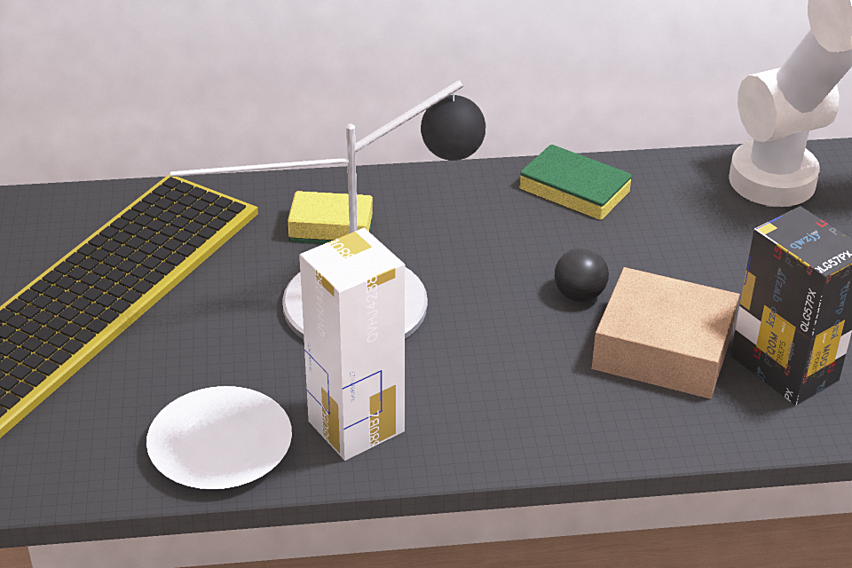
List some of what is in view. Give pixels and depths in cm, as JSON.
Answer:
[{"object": "ball", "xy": [453, 128], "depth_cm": 148.0}]

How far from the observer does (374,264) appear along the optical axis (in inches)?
52.35

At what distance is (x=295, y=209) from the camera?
1.70 meters

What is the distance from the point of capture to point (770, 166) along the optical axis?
1.75 m

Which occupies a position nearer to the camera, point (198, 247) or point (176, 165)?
point (198, 247)

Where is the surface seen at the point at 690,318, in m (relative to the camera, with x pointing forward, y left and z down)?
(1.525, -0.273, 0.035)

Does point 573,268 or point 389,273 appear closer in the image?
point 389,273

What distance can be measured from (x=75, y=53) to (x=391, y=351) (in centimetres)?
72.7

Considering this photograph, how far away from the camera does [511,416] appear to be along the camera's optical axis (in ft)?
4.87

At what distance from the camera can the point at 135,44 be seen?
1.87 m

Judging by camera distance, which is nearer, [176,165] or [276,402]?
[276,402]

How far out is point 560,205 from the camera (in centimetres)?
176.2

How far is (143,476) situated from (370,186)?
52.0 centimetres

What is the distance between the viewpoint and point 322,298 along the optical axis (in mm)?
1334

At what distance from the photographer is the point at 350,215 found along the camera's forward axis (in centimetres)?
153.1

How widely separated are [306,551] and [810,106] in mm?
1239

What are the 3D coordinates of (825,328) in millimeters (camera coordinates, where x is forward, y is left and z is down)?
(1450, -391, 44)

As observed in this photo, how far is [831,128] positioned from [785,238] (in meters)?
0.70
